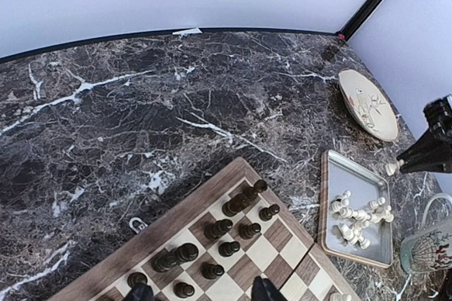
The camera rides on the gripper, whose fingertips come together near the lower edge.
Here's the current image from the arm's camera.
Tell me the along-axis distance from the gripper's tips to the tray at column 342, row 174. 0.290 metres
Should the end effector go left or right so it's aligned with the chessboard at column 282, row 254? right
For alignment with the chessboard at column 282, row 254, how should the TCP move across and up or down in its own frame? 0.093 metres right, 0.131 metres down
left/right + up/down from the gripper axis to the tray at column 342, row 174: 0.240 metres right, 0.111 metres down
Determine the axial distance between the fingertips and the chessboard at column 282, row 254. 0.142 metres
